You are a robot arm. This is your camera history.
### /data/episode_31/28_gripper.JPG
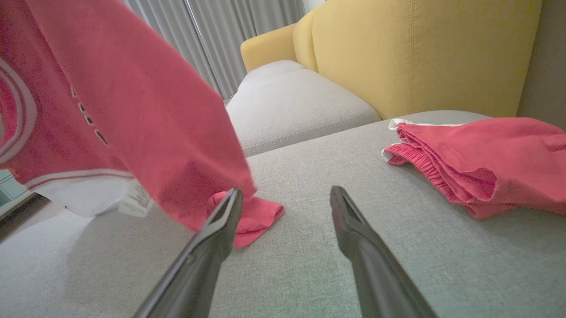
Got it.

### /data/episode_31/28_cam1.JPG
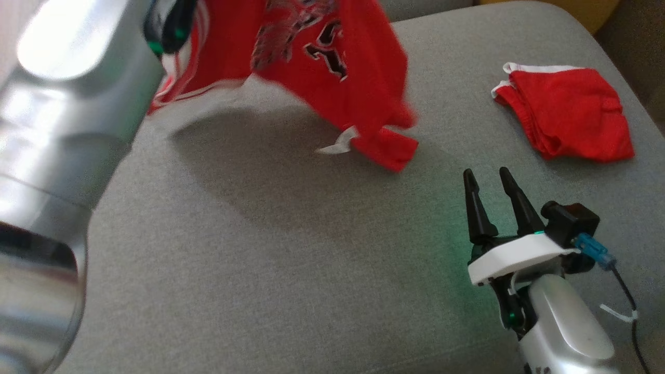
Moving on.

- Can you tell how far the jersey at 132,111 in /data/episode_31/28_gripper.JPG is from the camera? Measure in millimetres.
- 190 millimetres.
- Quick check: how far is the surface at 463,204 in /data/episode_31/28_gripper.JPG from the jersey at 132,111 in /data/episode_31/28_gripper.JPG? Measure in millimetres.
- 299 millimetres.
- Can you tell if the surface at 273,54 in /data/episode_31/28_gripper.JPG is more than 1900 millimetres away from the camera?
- Yes.
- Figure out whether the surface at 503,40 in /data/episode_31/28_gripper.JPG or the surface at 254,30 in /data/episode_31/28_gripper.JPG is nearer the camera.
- The surface at 503,40 in /data/episode_31/28_gripper.JPG.
